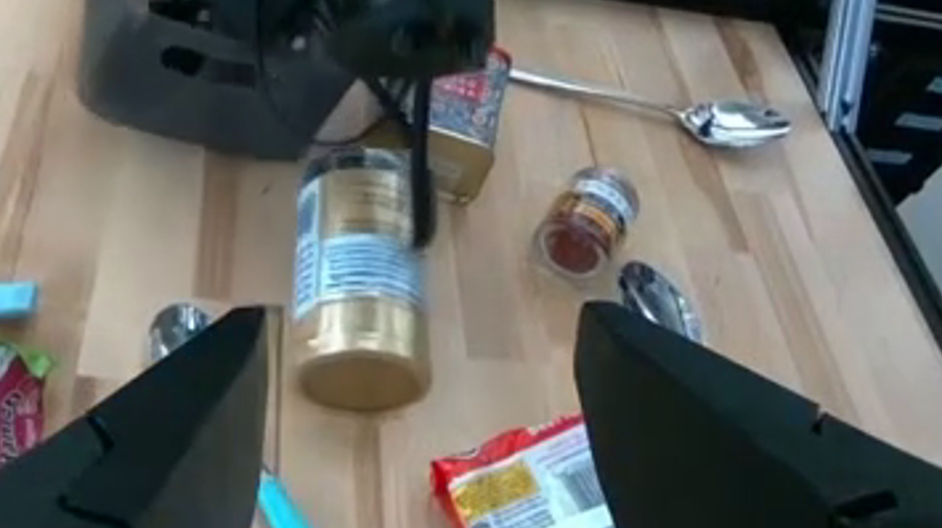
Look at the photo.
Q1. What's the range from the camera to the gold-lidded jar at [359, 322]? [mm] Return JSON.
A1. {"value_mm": 341}

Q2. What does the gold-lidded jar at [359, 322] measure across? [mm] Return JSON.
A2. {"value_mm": 53}

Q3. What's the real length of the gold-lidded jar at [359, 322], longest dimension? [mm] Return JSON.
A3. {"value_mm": 115}

